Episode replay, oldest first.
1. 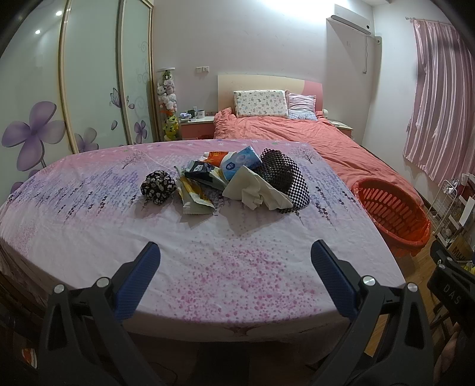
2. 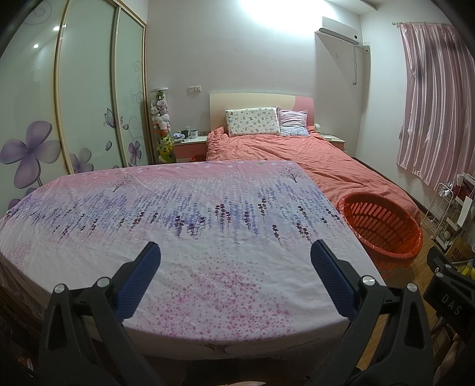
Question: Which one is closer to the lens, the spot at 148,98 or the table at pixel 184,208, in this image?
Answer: table at pixel 184,208

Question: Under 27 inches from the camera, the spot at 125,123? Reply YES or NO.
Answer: NO

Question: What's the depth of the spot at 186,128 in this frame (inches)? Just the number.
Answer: 90.4

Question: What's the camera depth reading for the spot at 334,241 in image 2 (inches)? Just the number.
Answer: 11.7

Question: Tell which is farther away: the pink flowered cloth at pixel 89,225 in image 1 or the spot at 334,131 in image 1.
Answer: spot at 334,131 in image 1

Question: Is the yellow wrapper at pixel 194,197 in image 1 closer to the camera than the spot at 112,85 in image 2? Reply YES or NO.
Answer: YES

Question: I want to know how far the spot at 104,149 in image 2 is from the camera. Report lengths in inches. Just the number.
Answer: 48.9

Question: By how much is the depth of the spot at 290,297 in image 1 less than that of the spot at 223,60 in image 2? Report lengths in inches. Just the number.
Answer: 68.3

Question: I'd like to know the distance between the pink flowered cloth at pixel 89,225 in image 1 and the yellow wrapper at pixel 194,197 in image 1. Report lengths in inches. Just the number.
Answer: 9.0

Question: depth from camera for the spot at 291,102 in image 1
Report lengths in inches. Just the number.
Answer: 82.2

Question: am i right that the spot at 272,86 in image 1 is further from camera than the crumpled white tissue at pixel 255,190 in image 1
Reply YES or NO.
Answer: YES

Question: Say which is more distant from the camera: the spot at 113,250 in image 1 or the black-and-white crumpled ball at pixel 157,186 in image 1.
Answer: black-and-white crumpled ball at pixel 157,186 in image 1

